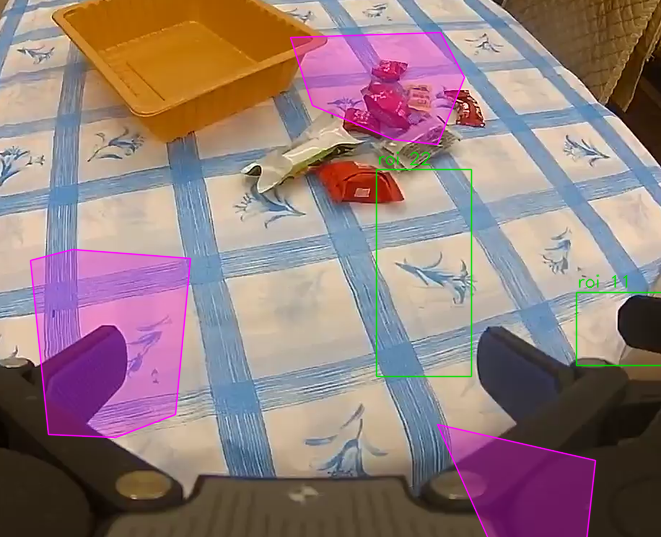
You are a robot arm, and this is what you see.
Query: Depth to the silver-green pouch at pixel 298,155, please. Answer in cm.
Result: 45.9 cm or so.
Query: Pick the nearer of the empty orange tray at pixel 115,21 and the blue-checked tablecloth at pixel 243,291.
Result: Looks like the blue-checked tablecloth.
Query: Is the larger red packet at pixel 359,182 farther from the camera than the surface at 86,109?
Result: no
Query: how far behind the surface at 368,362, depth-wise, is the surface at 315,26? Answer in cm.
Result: 27.9 cm behind.
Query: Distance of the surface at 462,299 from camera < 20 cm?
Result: no
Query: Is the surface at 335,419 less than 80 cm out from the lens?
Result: yes
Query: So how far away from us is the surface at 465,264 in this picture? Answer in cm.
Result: 43.0 cm or so.
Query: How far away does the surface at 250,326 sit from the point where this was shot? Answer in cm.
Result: Its depth is about 38.0 cm.
